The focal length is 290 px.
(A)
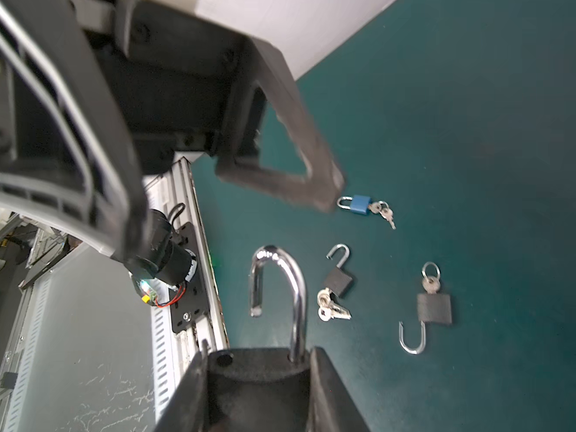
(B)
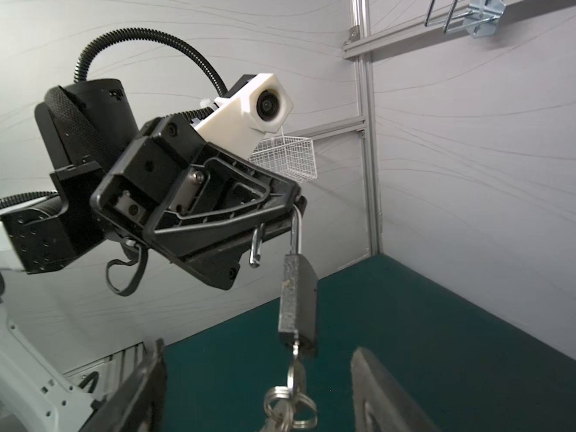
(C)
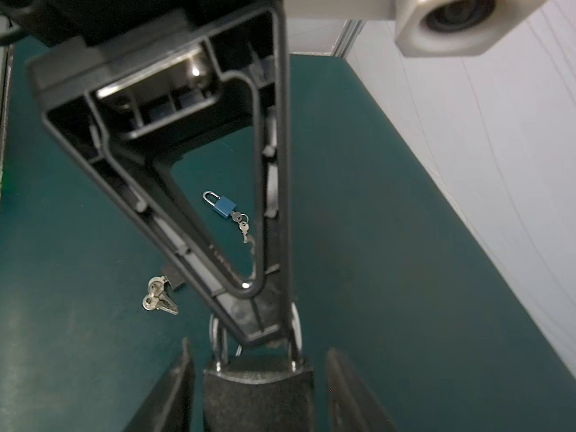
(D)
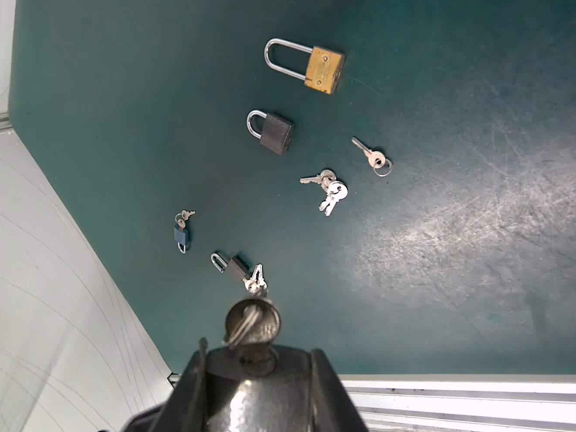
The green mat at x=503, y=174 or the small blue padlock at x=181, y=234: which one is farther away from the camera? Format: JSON {"answer": "small blue padlock"}
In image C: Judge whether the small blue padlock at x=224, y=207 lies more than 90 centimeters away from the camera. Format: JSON {"answer": false}
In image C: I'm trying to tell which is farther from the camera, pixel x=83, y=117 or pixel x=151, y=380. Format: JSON {"answer": "pixel x=151, y=380"}
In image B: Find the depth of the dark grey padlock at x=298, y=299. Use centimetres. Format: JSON {"answer_cm": 11}
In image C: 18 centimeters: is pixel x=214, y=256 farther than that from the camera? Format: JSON {"answer": false}
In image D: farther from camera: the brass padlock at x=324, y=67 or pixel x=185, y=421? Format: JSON {"answer": "brass padlock at x=324, y=67"}
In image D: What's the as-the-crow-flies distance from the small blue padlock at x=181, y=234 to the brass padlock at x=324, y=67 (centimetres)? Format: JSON {"answer_cm": 31}
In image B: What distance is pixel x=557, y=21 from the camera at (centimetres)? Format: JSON {"answer_cm": 45}
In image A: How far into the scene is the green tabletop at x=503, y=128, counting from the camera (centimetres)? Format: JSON {"answer_cm": 40}
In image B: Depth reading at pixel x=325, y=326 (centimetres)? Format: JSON {"answer_cm": 71}
